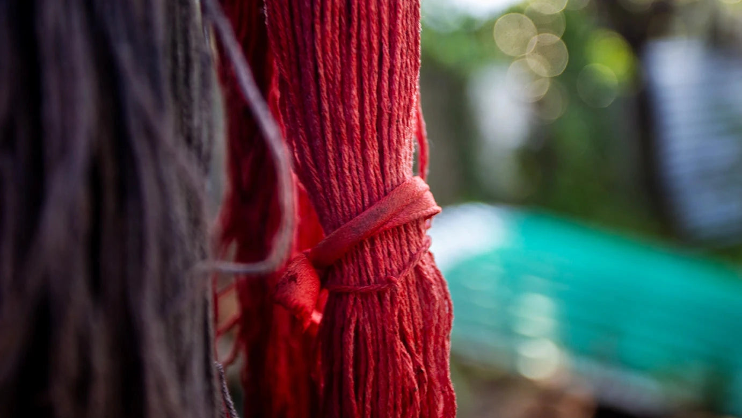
Now find how far point (32,203) is from the knotted yarn tie at (349,237). -> I get 4.0 in.
Depth to the knotted yarn tie at (349,237), please. -> The camera is 9.3 in from the knotted yarn tie at (349,237).
I'm checking: point (350,42) further than 5 in from the camera? (yes/no) -> Yes
